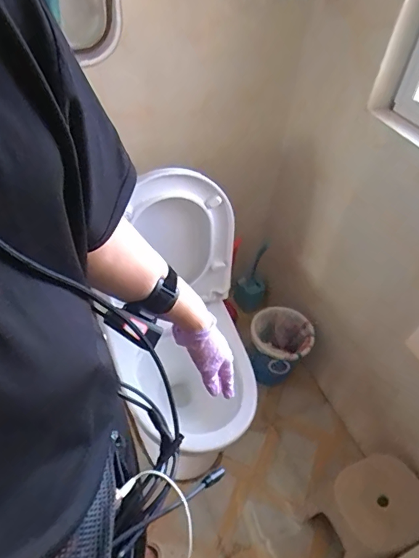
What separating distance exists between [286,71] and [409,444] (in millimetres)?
1119

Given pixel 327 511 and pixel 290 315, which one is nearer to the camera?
pixel 327 511

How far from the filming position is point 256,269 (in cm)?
166.9

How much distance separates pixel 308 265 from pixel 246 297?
0.388 metres

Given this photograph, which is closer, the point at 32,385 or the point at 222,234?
the point at 32,385

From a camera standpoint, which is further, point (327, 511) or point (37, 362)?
point (327, 511)

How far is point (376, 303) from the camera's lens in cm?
115.2

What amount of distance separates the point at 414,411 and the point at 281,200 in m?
0.753

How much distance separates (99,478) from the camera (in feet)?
1.159

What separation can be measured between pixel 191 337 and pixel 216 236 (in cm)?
57.0

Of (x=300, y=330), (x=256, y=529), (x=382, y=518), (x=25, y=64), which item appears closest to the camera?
(x=25, y=64)

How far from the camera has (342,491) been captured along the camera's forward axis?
120.5 cm

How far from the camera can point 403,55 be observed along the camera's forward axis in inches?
40.05

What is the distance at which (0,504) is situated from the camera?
267 mm

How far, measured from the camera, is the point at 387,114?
1.102m

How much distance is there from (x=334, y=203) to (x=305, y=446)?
2.444 feet

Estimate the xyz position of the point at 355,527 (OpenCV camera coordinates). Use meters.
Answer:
(0.380, 0.648, 1.141)

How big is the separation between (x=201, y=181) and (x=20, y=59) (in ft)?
2.708

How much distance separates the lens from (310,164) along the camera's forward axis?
4.355 feet

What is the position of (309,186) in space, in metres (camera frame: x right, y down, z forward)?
(0.305, -0.283, 1.343)

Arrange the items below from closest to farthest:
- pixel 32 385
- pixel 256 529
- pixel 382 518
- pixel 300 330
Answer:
pixel 32 385, pixel 382 518, pixel 256 529, pixel 300 330

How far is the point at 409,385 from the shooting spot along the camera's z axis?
1.082 meters

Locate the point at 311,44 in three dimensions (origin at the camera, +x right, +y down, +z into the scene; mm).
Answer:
(290, -668, 1244)
